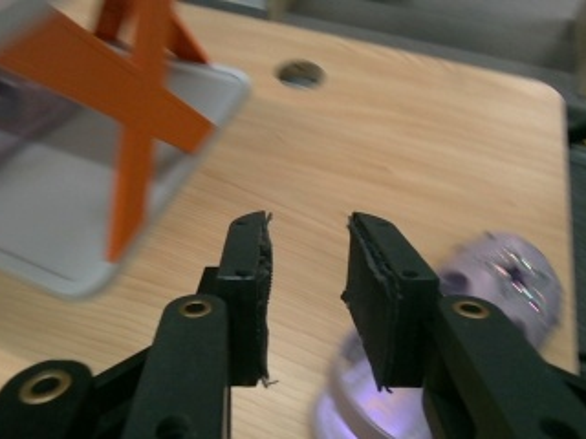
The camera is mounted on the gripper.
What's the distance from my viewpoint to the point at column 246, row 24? 454mm
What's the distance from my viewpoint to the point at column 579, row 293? 955mm
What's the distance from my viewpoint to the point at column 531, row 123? 370mm
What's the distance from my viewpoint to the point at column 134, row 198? 250mm
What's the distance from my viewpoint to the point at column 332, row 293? 261mm
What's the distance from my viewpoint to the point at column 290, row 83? 392mm
